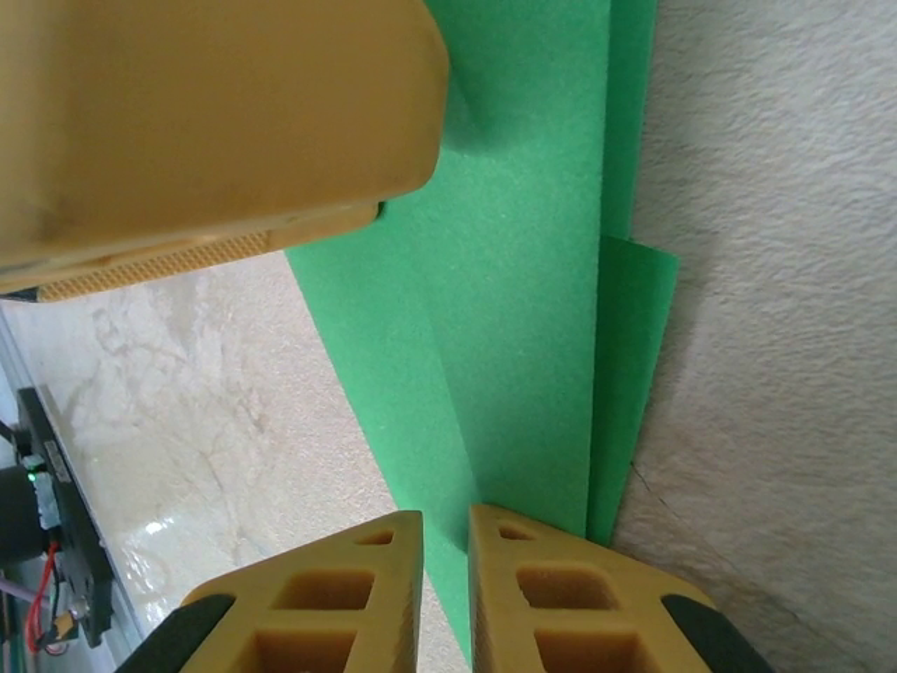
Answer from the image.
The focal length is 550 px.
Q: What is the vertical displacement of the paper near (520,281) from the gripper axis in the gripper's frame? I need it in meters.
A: up by 0.044
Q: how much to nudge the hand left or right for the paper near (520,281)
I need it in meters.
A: right by 0.010
